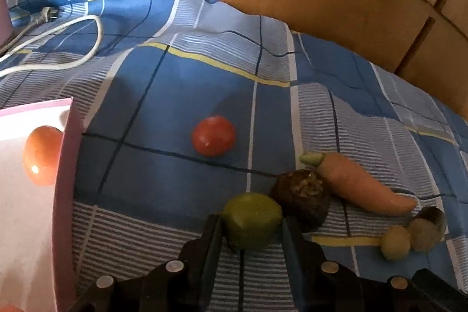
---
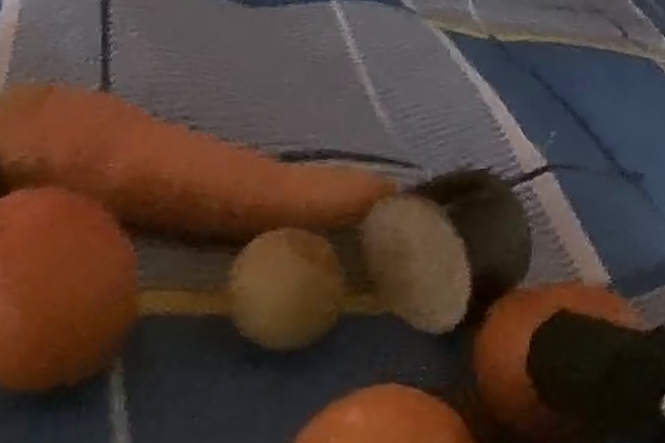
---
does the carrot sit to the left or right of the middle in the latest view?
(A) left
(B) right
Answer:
A
